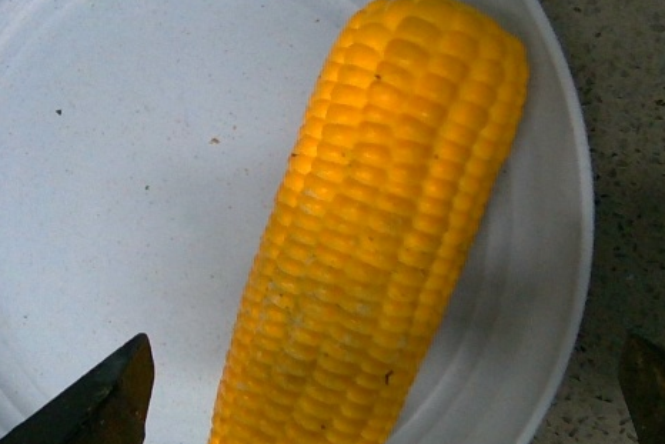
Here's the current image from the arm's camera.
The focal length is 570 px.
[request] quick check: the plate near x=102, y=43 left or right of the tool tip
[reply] left
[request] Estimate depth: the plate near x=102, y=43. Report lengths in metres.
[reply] 0.176
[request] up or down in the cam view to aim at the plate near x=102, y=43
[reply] up
